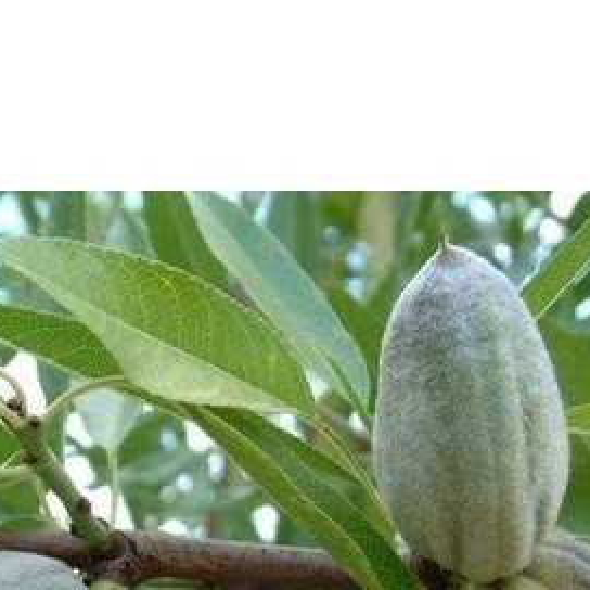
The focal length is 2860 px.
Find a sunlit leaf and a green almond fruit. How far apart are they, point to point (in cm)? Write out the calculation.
Sunlit leaf: at (163, 324), depth ≈ 33.4 cm
Green almond fruit: at (469, 421), depth ≈ 32.7 cm
Offset across the image ≈ 3.7 cm
Depth offset = 33.4 − 32.7 = 0.7 cm
Distance = √(offset across the image² + depth offset²) = √(3.7² + 0.7²) = 3.8 cm
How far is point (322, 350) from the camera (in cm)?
39.5
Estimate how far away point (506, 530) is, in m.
0.333
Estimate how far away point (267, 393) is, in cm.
34.4
